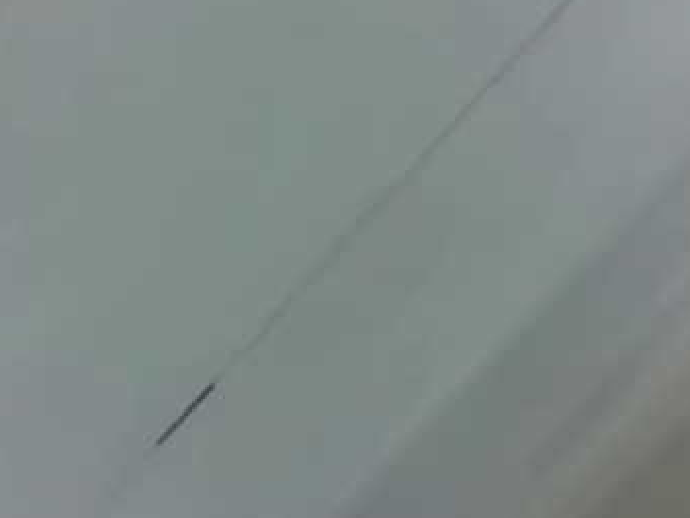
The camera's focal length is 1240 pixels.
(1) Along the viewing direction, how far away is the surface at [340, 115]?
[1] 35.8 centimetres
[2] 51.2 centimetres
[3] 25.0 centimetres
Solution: 2
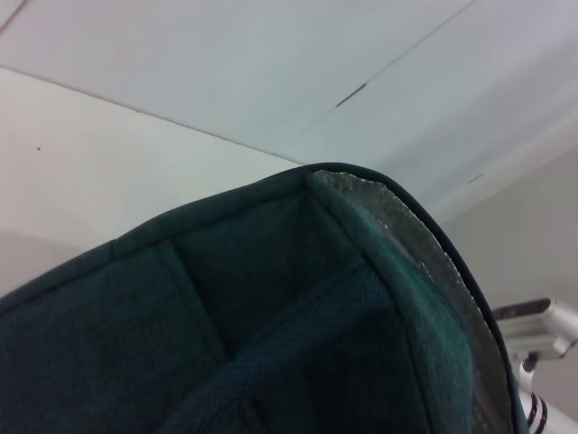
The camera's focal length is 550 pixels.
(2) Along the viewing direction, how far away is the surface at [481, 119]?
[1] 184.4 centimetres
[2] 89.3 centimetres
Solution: 2
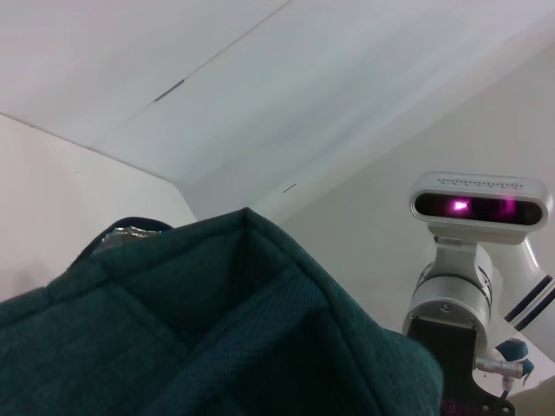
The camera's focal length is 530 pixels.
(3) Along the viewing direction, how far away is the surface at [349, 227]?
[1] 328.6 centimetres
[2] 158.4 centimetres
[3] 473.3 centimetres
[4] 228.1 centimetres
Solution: 2
